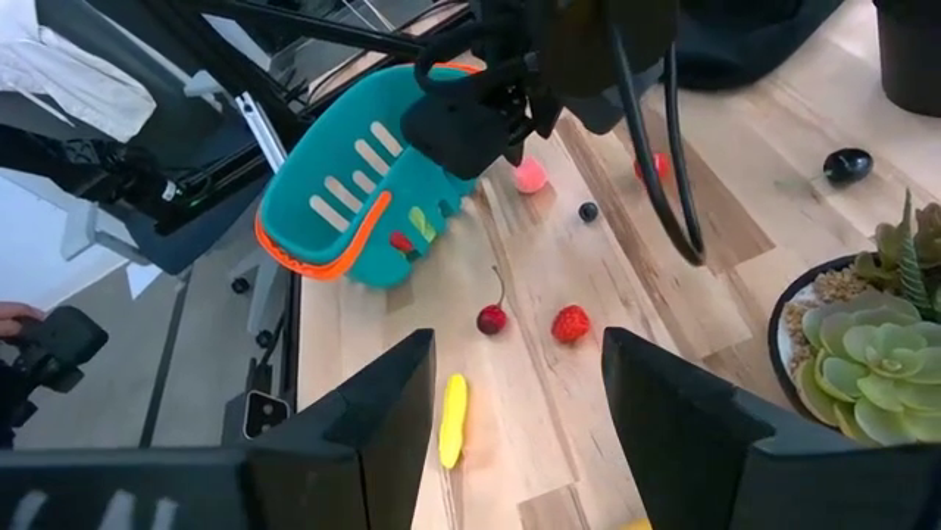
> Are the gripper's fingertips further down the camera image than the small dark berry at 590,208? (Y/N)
Y.
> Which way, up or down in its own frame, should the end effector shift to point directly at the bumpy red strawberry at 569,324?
Down.
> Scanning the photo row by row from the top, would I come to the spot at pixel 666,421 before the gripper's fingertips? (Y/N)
N.
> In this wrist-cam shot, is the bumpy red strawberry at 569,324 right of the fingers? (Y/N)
Y
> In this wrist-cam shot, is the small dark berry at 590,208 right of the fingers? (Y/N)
Y
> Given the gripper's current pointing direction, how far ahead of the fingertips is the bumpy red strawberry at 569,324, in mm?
203 millimetres forward.
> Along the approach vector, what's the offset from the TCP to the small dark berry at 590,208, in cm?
Approx. 28.8 centimetres.
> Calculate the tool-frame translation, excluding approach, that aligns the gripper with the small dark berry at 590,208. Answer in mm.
79 millimetres right, 37 millimetres down.
